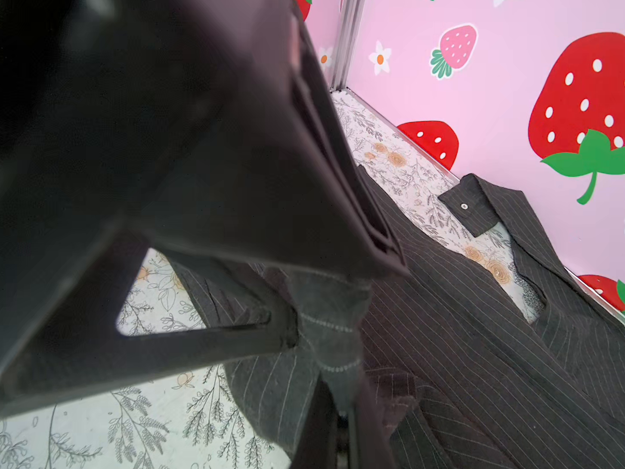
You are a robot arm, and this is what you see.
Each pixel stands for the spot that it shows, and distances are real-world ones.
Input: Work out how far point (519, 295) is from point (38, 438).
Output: 550 mm.
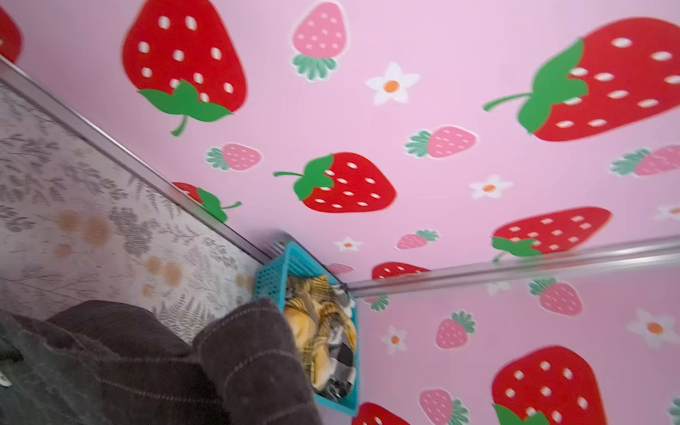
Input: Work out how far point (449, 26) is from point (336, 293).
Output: 612 mm.
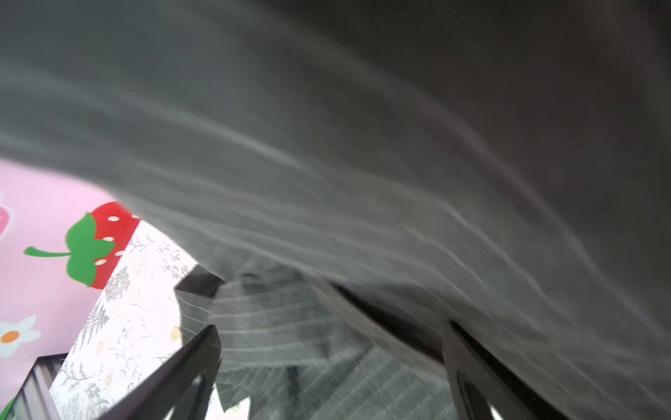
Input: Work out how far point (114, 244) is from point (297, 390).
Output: 472 mm.
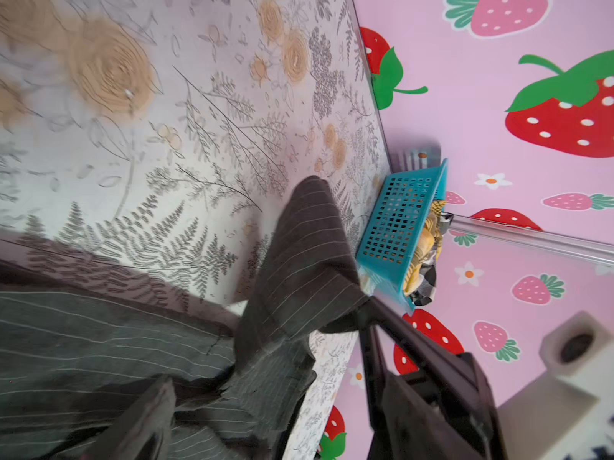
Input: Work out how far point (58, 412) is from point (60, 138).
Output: 154 mm.
